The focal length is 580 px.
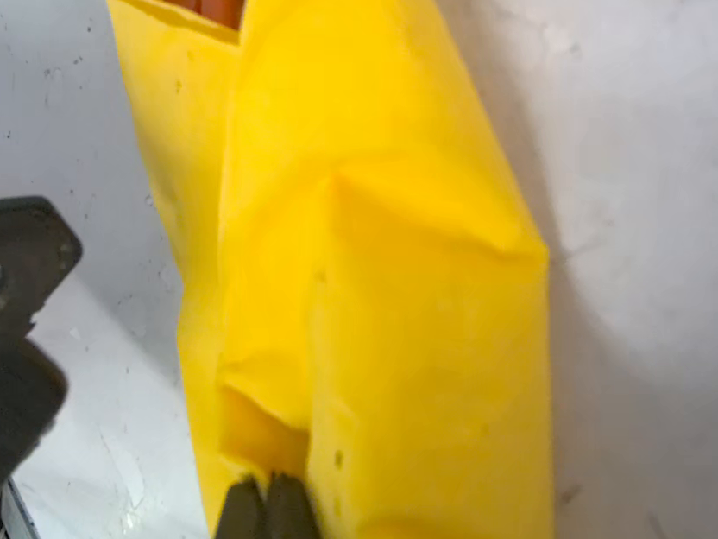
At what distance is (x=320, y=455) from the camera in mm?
75

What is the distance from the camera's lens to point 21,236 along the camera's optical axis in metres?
0.099

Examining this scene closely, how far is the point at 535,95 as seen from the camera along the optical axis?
0.077 meters

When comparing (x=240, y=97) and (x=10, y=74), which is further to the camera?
(x=10, y=74)

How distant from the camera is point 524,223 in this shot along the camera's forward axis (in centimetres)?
7.5

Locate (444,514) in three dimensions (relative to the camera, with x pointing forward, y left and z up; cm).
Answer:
(7.3, -0.9, -2.5)

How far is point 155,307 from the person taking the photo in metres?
0.154

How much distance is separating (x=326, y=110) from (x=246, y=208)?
0.018 meters

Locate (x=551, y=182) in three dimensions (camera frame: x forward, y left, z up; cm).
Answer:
(7.8, -2.3, 1.1)

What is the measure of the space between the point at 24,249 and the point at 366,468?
0.074m

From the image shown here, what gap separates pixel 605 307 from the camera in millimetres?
78

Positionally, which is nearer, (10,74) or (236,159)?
(236,159)

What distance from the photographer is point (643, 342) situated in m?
0.076

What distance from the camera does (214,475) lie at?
0.101 m

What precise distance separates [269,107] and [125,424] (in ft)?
0.429

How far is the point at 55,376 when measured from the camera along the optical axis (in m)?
0.082

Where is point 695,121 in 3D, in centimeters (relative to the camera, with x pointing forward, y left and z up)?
(6.7, -3.5, 1.5)

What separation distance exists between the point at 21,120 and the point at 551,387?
0.211 meters

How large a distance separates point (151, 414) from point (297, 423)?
0.285 ft

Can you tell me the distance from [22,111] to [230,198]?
0.174m
